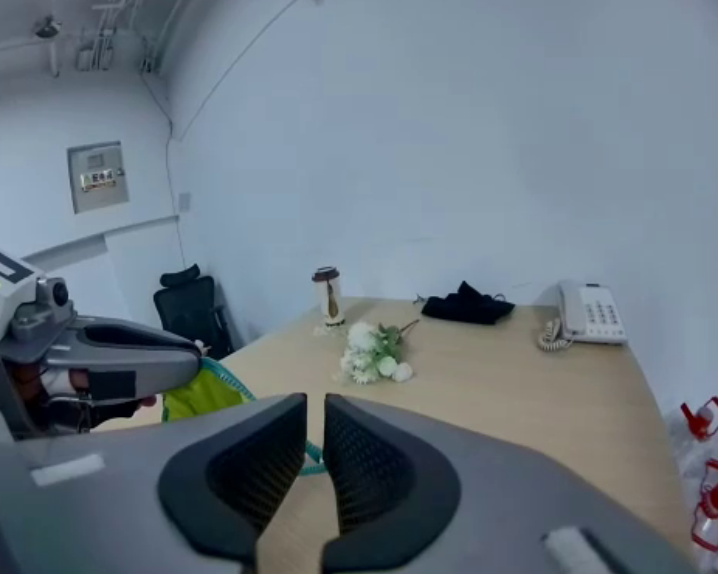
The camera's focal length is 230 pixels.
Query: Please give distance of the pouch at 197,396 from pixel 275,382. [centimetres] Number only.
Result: 40.3
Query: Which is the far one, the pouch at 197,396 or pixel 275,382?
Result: pixel 275,382
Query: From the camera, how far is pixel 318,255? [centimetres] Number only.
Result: 106.1
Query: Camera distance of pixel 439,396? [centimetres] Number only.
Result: 41.0
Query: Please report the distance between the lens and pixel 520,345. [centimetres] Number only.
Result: 50.4
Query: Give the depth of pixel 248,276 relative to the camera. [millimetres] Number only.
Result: 1460
